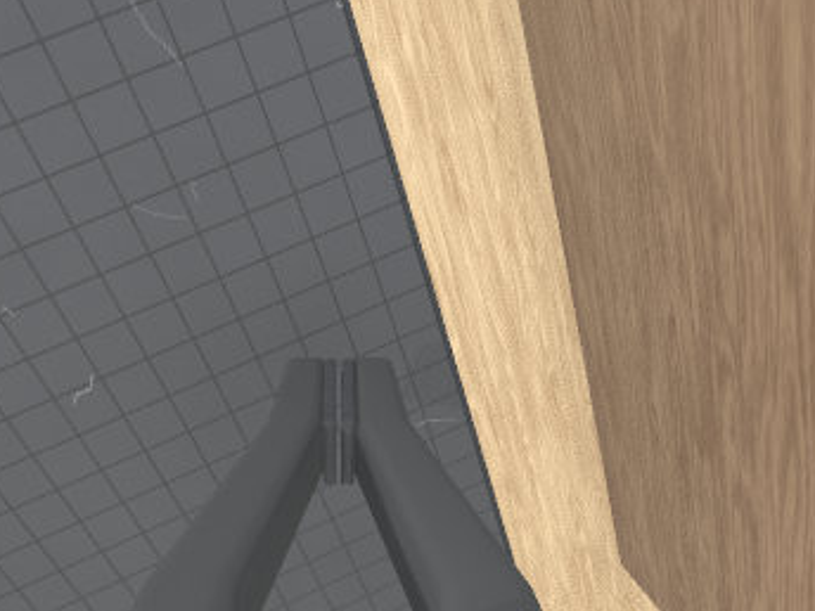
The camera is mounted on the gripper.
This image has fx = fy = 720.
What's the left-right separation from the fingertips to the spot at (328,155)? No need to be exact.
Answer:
left by 2 millimeters
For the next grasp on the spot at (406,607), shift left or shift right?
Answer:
right
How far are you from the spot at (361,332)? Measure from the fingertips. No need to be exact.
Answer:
roughly 15 millimeters
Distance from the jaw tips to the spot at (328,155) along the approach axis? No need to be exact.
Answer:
roughly 17 millimeters
